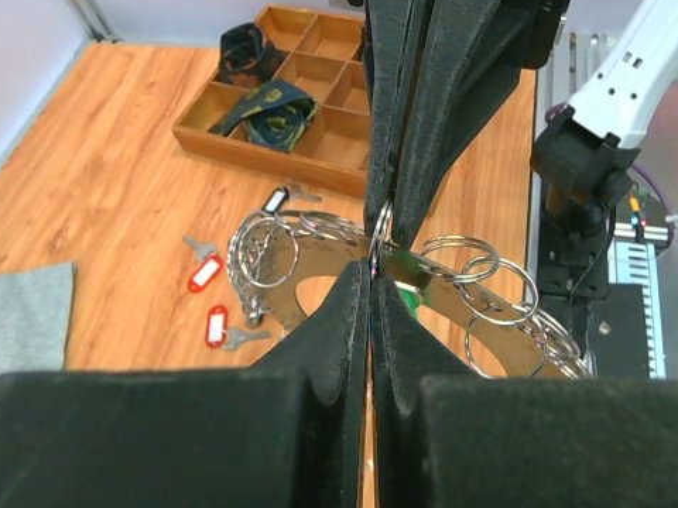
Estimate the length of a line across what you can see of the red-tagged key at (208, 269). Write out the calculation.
Actual size ≈ 4.8 cm
Edge pixels: (190, 290), (219, 257)
Size in the image = √((219 − 190)² + (290 − 257)²) = 44 px
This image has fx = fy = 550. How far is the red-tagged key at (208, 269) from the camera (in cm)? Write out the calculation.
Depth = focal length × actual size / size in the image = 550 × 4.8 / 44 = 60.0 cm
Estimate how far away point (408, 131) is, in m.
0.137
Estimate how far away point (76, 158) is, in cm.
75.0
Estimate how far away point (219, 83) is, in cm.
73.3
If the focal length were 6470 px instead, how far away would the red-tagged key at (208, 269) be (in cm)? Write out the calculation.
Depth = focal length × actual size / size in the image = 6470 × 4.8 / 44 = 705.8 cm
